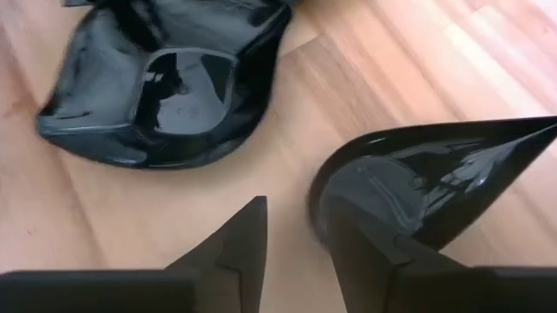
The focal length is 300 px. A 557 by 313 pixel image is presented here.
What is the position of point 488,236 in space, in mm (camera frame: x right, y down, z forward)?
(86, 33, 124)

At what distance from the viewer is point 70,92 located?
12.4 centimetres

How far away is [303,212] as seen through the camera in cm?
12.8

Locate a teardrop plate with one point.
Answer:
(440, 178)

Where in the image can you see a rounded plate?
(403, 178)

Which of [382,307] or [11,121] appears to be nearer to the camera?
[382,307]

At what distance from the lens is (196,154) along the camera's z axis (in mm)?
125

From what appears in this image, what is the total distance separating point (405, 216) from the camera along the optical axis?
0.105 metres

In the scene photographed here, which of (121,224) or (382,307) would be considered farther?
(121,224)

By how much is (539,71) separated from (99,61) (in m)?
0.200

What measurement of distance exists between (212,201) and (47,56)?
0.117 meters

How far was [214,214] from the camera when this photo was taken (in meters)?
0.129

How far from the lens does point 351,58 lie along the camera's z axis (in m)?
0.144

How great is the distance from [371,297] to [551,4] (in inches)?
6.76

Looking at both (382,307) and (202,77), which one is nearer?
(382,307)

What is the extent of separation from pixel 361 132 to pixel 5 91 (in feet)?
0.582

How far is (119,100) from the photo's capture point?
0.427 ft

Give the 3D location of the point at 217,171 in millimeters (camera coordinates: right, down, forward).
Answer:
(-27, 7, 133)

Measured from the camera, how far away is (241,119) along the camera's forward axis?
131 millimetres
